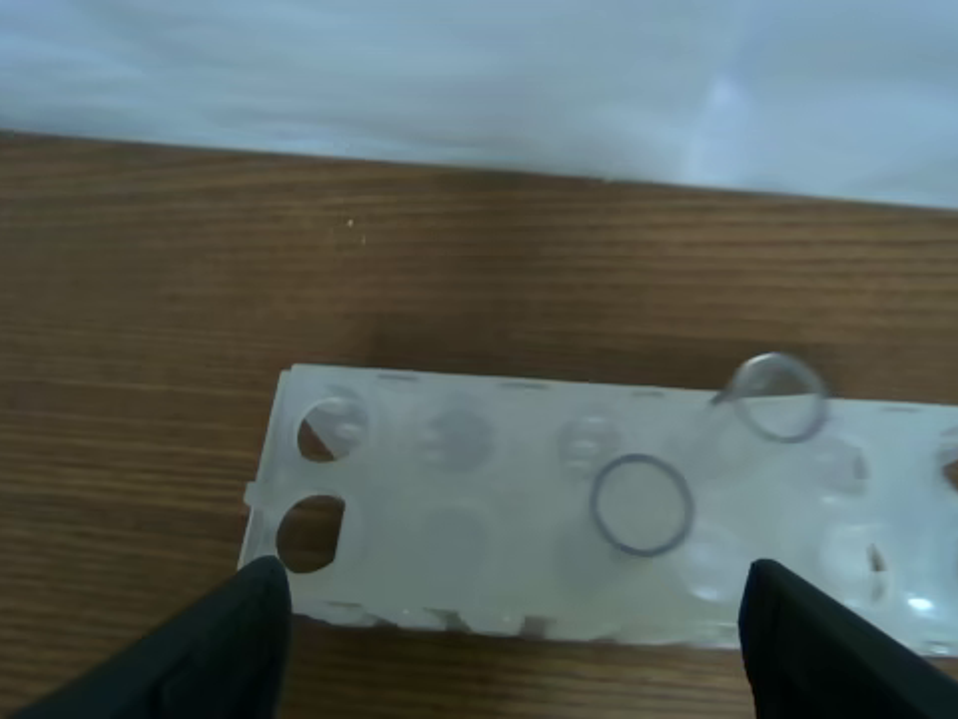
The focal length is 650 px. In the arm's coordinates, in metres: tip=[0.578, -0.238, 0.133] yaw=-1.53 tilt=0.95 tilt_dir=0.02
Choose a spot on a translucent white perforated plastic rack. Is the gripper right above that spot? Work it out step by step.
Translucent white perforated plastic rack: pixel (474, 552)
Going straight down, the gripper lands at: (507, 632)
Gap right in the picture ≈ -0.007 m
Gap up in the picture ≈ 0.016 m
Picture right, in the arm's axes = (cos(yaw), sin(yaw)) = (cos(-1.53), sin(-1.53)) = (0.041, -0.999)
Picture up, in the arm's axes = (-sin(yaw), cos(yaw)) = (0.999, 0.041)
Move = gap right * picture right + gap up * picture up = -0.007 * (0.041, -0.999) + 0.016 * (0.999, 0.041) = (0.016, 0.008) m
Goal = tip + move = (0.578, -0.238) + (0.016, 0.008) = (0.594, -0.230) m
Length of the move = sqrt(0.016^2 + 0.008^2) = 0.018 m
Lined up (within 0.02 m)? 0.018 < 0.02, so yes
